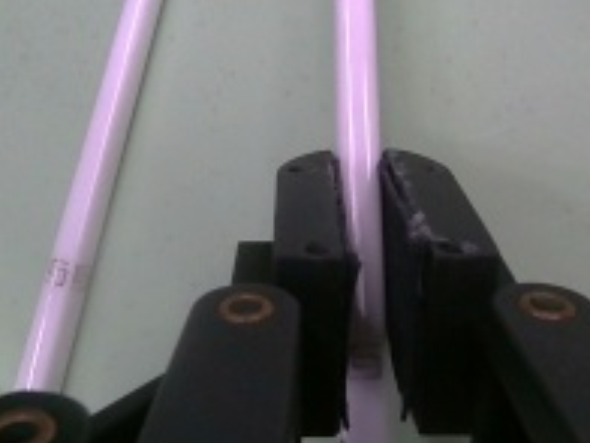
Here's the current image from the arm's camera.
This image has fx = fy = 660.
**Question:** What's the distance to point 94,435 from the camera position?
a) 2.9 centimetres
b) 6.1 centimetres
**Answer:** b) 6.1 centimetres

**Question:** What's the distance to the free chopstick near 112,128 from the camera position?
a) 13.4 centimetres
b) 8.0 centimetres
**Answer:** a) 13.4 centimetres

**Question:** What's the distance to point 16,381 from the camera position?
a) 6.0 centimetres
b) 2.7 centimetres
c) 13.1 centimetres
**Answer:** c) 13.1 centimetres

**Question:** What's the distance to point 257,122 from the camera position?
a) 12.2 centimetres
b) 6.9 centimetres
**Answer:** a) 12.2 centimetres

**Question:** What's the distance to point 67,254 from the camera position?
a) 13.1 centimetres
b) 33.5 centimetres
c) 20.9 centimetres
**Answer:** a) 13.1 centimetres

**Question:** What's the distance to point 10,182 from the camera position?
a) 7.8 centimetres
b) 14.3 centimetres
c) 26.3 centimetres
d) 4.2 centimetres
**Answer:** b) 14.3 centimetres

